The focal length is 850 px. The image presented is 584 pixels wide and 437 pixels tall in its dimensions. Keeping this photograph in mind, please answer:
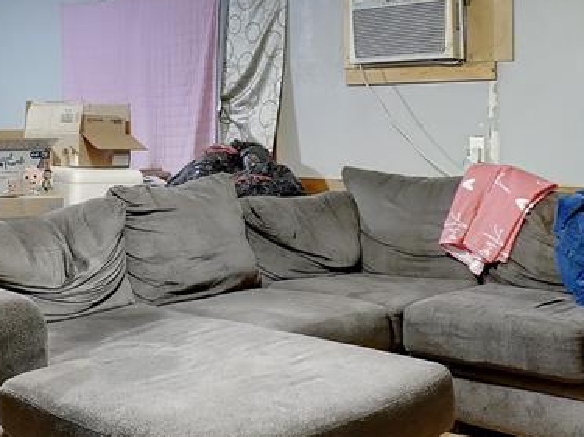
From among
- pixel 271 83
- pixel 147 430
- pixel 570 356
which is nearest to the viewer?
pixel 147 430

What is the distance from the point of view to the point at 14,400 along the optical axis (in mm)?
2046

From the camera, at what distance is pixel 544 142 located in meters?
4.04

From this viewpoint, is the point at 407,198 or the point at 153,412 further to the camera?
the point at 407,198

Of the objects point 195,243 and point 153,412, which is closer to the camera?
point 153,412

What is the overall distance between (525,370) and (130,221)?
1.50 metres

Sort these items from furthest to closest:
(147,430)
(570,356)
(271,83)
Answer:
(271,83), (570,356), (147,430)

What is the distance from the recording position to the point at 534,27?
4.02 metres

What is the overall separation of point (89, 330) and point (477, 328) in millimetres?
1382

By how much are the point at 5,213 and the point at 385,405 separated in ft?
7.57

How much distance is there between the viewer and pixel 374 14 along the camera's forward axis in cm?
437

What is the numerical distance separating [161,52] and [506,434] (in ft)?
10.5

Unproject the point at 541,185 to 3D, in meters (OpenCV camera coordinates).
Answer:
(1.01, -0.14, 3.75)

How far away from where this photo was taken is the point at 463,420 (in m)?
3.31

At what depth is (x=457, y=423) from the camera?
3.37 meters

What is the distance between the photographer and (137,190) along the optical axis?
3305 mm

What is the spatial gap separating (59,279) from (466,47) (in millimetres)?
2344

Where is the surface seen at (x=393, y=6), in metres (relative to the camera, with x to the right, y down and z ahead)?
(0.48, -1.05, 4.30)

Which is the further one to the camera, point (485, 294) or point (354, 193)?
point (354, 193)

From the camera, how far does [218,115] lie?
201 inches

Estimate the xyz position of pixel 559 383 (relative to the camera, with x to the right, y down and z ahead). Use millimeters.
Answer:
(872, 548, 3048)

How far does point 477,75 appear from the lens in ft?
13.7

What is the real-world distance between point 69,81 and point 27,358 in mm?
4059
